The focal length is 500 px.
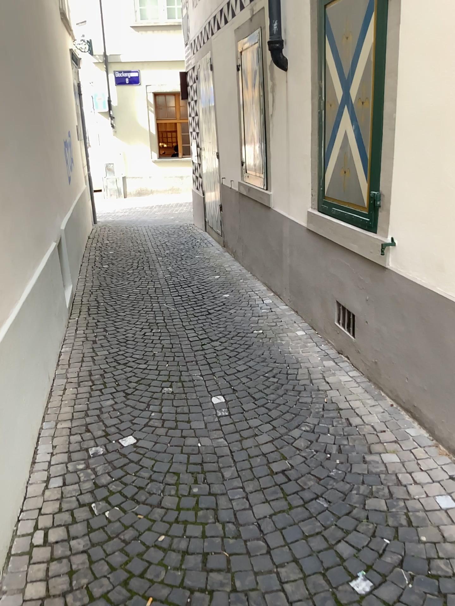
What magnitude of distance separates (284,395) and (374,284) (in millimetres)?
910

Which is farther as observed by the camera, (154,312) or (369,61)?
(154,312)

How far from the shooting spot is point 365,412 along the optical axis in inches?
117

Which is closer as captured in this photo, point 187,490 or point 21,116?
point 187,490

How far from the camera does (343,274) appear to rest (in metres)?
3.56

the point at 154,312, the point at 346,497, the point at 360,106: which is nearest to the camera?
the point at 346,497

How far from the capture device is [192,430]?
291 cm

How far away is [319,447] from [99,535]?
1.20 metres

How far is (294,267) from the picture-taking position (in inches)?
181

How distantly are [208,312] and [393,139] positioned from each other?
8.40 ft

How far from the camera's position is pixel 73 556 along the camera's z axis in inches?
78.7

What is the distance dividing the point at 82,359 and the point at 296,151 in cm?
243

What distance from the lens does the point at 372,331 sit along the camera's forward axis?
3.25 meters

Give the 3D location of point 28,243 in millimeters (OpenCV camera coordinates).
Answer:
(-1210, -321, 3070)

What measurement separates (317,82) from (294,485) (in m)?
2.76

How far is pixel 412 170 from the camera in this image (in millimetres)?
2611

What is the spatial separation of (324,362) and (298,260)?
1.13 m

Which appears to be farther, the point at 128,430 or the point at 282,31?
the point at 282,31

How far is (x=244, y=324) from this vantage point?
4496 mm

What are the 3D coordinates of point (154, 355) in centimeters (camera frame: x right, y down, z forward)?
(-56, 46, 391)

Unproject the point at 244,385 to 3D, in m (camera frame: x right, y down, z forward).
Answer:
(0.12, 0.61, 3.41)

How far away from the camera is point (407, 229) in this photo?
8.94ft

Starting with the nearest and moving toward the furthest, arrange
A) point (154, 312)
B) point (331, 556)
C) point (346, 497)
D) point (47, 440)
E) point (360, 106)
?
point (331, 556) → point (346, 497) → point (47, 440) → point (360, 106) → point (154, 312)
